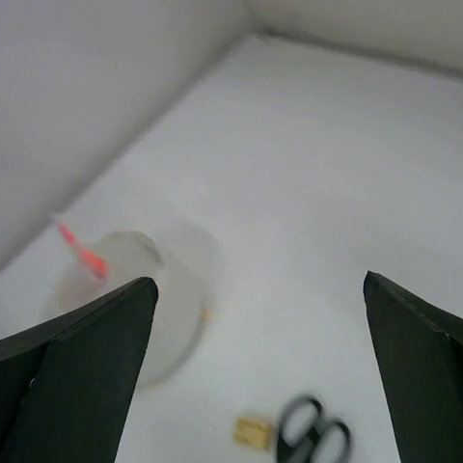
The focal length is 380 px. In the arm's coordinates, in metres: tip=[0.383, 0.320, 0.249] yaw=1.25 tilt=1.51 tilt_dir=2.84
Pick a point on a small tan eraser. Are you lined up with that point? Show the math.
Small tan eraser: pixel (253, 433)
Going straight down, the gripper lands at: (361, 405)
Error right in the picture ≈ -0.096 m
Error up in the picture ≈ -0.017 m
Picture right, in the arm's axes = (cos(yaw), sin(yaw)) = (cos(1.25), sin(1.25)) = (0.315, 0.949)
Picture up, in the arm's axes = (-sin(yaw), cos(yaw)) = (-0.949, 0.315)
Move = error right × picture right + error up × picture up = -0.096 × (0.315, 0.949) + (-0.017) × (-0.949, 0.315) = (-0.014, -0.096) m
New position = tip + move = (0.383, 0.320) + (-0.014, -0.096) = (0.369, 0.224) m
Length of the move = √((-0.014)² + (-0.096)²) = 0.097 m
Lined up (within 0.02 m)? 0.097 ≥ 0.02, so no
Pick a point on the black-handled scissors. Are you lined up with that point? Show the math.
Black-handled scissors: pixel (295, 450)
Going straight down, the gripper lands at: (361, 405)
Error right in the picture ≈ -0.059 m
Error up in the picture ≈ -0.031 m
Picture right, in the arm's axes = (cos(yaw), sin(yaw)) = (cos(1.25), sin(1.25)) = (0.315, 0.949)
Picture up, in the arm's axes = (-sin(yaw), cos(yaw)) = (-0.949, 0.315)
Move = error right × picture right + error up × picture up = -0.059 × (0.315, 0.949) + (-0.031) × (-0.949, 0.315) = (0.011, -0.066) m
New position = tip + move = (0.383, 0.320) + (0.011, -0.066) = (0.394, 0.254) m
Length of the move = √(0.011² + (-0.066)²) = 0.067 m
Lined up (within 0.02 m)? 0.067 ≥ 0.02, so no
